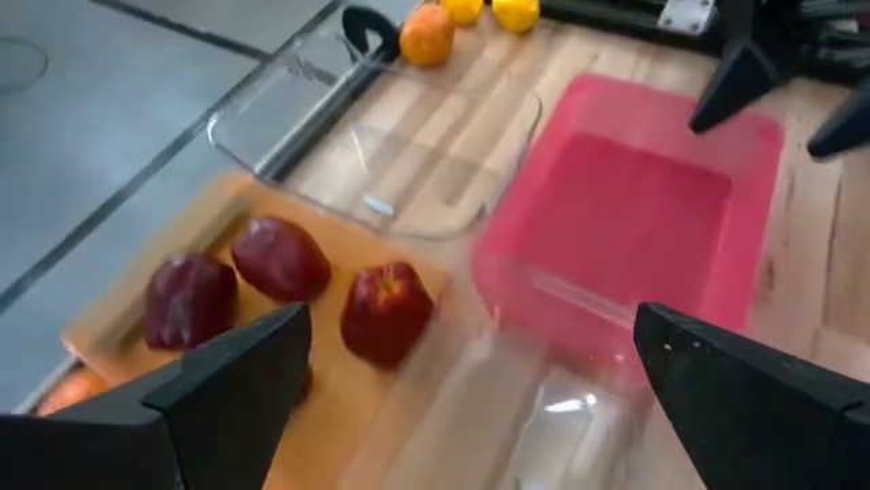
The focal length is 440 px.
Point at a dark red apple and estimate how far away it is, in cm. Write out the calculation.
Position in the image: (388, 308)
Opposite edges: (363, 357), (409, 265)
Size in the image = sqrt((409 - 363)^2 + (357 - 265)^2) = 103 px
True size ≈ 7.3 cm
Distance from the camera = focal length * true size / size in the image = 440 * 7.3 / 103 = 31.2 cm
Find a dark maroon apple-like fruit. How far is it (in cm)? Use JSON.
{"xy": [192, 300], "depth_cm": 34.6}
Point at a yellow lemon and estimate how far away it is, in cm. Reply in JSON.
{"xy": [514, 21], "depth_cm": 56.0}
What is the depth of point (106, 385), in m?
0.32
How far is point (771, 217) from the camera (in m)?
0.40
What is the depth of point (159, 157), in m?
1.76
